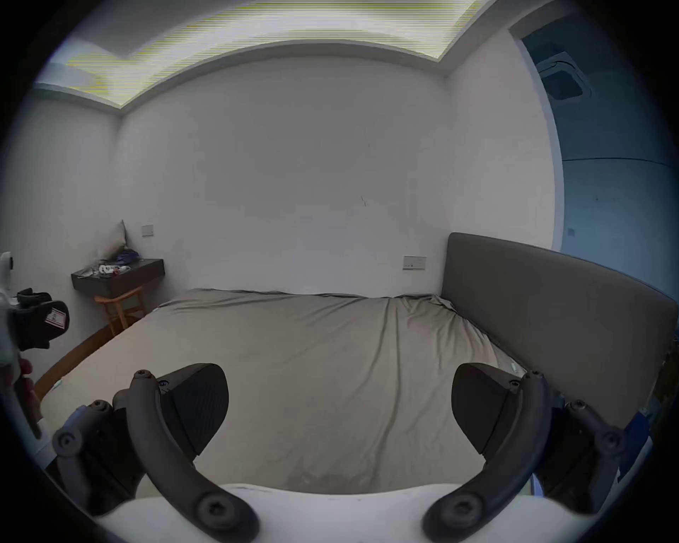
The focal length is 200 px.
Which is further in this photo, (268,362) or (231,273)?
(231,273)

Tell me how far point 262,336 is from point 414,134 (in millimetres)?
1563

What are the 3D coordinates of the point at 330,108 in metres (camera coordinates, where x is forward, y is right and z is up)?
(1.065, -0.061, 1.102)

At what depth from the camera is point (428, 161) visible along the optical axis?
1.188 m

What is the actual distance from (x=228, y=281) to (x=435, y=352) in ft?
4.527

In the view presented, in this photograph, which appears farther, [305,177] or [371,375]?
[305,177]

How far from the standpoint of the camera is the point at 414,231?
1.313 m

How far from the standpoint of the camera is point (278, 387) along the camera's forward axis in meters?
0.565

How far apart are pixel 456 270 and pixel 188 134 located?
7.282 ft

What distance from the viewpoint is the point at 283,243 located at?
1.287 metres

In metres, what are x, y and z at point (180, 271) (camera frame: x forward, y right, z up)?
(1.288, -1.271, 0.005)

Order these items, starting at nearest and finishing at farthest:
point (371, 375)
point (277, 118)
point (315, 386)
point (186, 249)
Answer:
point (315, 386) < point (371, 375) < point (277, 118) < point (186, 249)

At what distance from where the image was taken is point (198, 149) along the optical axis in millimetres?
1062

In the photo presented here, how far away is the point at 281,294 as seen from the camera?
4.472ft

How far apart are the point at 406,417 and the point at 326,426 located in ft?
0.763

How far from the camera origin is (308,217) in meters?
1.254

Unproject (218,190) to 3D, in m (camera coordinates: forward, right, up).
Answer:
(1.162, -0.845, 0.568)

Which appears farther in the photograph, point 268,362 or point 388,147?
point 388,147

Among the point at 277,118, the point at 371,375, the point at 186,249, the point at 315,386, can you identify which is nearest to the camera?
the point at 315,386

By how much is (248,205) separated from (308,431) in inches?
50.53

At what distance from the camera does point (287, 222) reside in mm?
1255

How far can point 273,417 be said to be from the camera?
448mm

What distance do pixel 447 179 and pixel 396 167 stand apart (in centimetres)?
40.2
